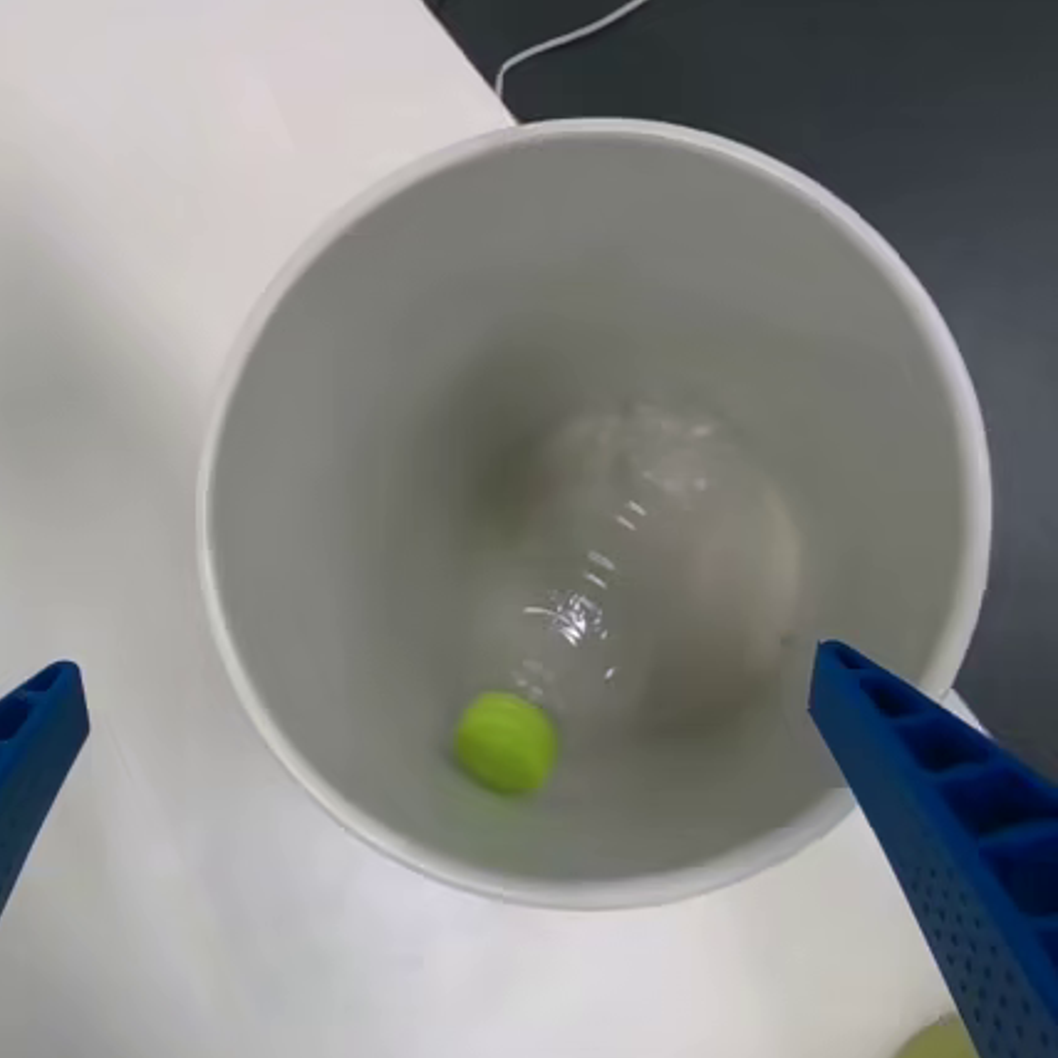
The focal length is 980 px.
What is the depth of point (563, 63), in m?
1.435
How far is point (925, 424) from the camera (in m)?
0.250
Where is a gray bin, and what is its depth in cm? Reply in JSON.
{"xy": [365, 343], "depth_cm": 33.5}
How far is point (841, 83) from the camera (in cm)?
131.8
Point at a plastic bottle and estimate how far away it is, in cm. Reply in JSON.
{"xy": [613, 551], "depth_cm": 46.4}
